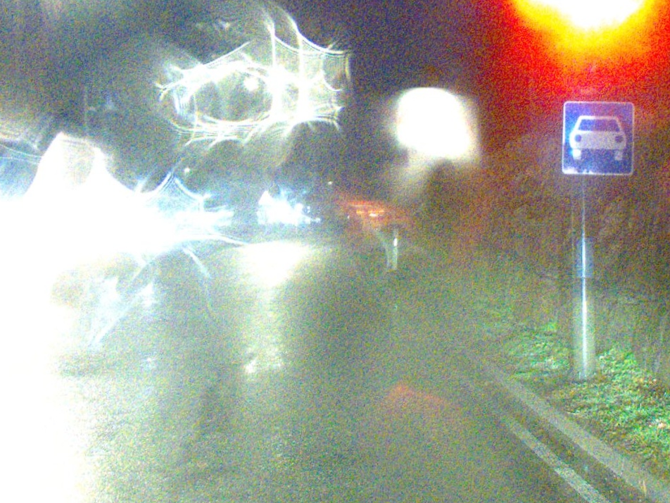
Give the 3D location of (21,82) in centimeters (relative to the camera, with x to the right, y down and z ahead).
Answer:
(-727, -371, 2612)

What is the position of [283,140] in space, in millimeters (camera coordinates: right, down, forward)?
(-3214, -6566, 70332)

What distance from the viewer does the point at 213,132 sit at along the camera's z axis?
69.9 m

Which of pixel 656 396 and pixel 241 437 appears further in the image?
pixel 656 396

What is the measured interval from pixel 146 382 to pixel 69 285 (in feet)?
44.1

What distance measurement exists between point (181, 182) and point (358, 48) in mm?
46706

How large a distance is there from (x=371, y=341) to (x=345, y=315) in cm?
373

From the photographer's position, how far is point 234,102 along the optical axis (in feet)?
230

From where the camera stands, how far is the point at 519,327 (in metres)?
13.9

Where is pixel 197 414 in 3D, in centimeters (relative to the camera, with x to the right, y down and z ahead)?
(-106, 119, 875)

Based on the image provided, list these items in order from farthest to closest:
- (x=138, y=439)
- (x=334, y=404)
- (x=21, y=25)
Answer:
1. (x=21, y=25)
2. (x=334, y=404)
3. (x=138, y=439)

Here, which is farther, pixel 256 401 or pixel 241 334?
pixel 241 334

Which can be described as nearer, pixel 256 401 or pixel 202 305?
pixel 256 401

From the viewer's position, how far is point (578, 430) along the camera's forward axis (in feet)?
26.5

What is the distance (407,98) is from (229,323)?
9526mm

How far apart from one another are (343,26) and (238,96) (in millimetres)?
46583

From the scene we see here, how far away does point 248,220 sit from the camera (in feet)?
231

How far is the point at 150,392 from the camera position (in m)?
9.92

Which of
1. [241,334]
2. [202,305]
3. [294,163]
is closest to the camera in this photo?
[241,334]

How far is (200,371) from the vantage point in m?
11.0

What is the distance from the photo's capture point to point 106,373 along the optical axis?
10.9m

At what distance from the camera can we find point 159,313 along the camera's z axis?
1781 centimetres

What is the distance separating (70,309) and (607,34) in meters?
13.5
